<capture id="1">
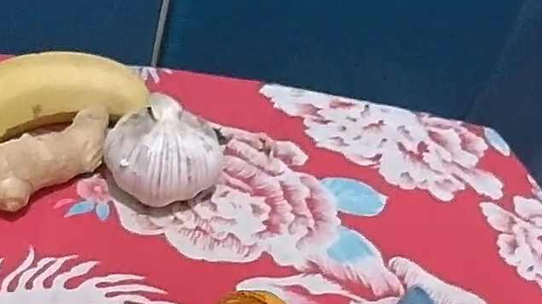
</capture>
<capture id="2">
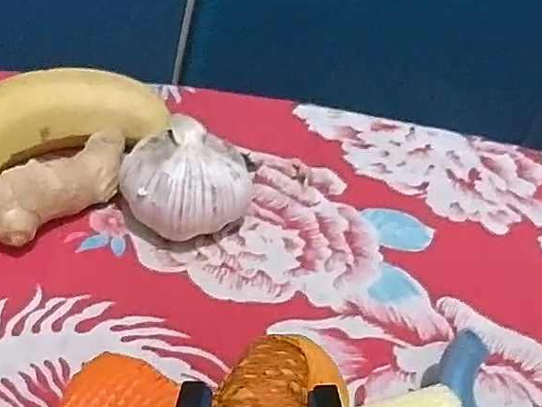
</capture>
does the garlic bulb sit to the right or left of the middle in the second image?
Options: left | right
left

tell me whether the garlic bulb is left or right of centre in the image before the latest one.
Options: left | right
left

